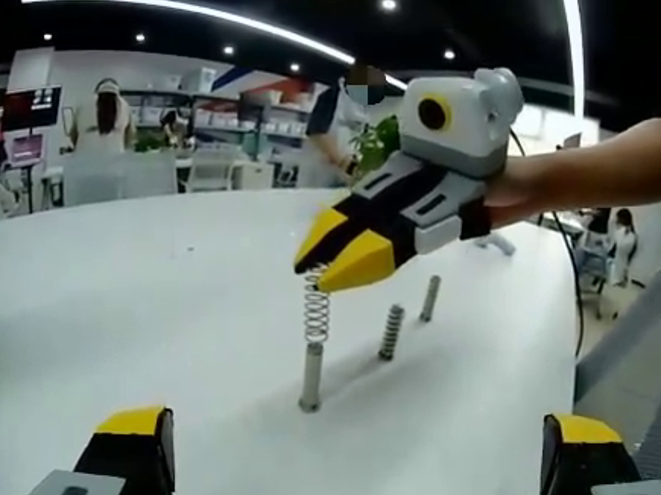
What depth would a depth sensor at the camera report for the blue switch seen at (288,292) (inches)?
I don't see a blue switch.

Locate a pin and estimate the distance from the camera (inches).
(312,380), 8.4 inches

